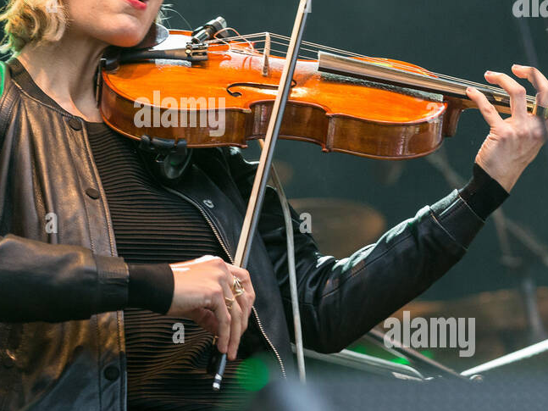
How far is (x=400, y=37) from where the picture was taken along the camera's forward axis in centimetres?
360

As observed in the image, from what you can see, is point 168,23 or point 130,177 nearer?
point 130,177

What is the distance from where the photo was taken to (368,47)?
3538mm

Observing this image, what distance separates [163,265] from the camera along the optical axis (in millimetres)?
1550

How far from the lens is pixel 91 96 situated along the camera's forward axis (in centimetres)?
197

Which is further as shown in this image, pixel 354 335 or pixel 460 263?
pixel 460 263

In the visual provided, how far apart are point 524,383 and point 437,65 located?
2731 millimetres

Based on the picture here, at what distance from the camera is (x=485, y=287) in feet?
12.6

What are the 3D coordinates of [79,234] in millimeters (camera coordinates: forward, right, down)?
(1686, -341, 51)

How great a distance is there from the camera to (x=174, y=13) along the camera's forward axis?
2.55 meters

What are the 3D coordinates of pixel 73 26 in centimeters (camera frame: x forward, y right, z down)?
(191, -40, -36)

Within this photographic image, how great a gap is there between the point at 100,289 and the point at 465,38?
8.01 feet

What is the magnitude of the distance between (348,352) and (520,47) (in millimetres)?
1654

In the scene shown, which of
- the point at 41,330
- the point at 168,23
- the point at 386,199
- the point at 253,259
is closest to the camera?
the point at 41,330

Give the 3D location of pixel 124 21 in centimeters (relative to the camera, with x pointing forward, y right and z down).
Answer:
(190, -30, -37)

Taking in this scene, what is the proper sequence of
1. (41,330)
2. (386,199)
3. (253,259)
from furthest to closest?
(386,199)
(253,259)
(41,330)

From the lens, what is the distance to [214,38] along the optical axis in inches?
85.4

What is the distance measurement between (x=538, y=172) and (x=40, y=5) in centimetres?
238

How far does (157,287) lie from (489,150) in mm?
772

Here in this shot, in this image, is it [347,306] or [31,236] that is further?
[347,306]

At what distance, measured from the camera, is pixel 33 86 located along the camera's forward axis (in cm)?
187

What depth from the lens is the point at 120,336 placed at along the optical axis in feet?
5.38

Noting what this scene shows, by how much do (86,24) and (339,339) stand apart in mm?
811
